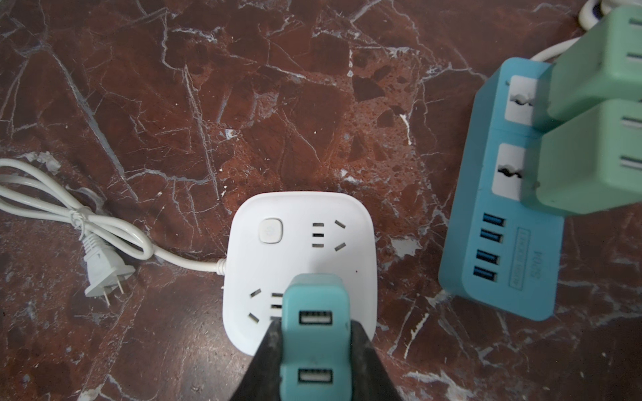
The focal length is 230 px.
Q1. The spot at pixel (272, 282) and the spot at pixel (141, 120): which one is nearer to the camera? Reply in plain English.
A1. The spot at pixel (272, 282) and the spot at pixel (141, 120) differ in depth, and the closer of them is the spot at pixel (272, 282).

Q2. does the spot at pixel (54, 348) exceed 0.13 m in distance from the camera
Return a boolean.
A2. True

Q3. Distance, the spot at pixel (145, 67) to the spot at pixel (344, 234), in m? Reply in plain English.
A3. The distance of the spot at pixel (145, 67) from the spot at pixel (344, 234) is about 0.26 m.

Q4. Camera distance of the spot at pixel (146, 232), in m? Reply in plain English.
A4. The spot at pixel (146, 232) has a depth from the camera of 0.19 m.

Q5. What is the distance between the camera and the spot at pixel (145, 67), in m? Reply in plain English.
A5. The distance from the camera to the spot at pixel (145, 67) is 0.23 m.

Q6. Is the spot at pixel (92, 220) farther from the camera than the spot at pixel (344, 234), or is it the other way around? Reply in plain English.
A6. Between the spot at pixel (92, 220) and the spot at pixel (344, 234), the greater distance from the camera belongs to the spot at pixel (92, 220).

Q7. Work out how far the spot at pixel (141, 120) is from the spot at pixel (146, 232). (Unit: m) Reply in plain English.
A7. The spot at pixel (141, 120) and the spot at pixel (146, 232) are 0.11 m apart.

